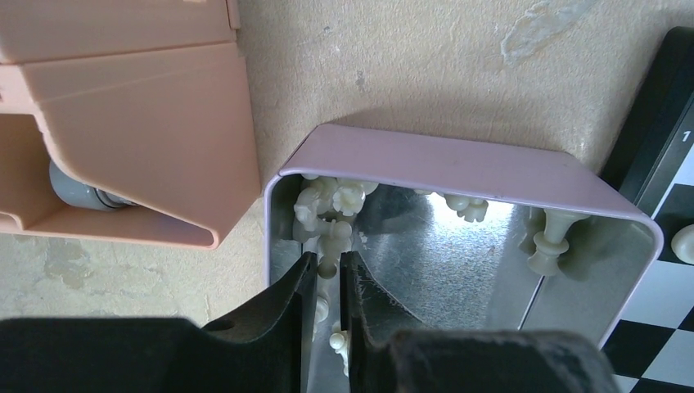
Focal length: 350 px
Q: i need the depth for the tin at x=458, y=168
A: 108 mm
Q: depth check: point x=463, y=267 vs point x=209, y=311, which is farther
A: Point x=209, y=311
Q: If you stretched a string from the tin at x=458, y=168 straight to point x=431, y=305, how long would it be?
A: 94 mm
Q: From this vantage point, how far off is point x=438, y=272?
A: 168 mm
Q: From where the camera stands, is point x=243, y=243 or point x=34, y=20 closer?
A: Point x=34, y=20
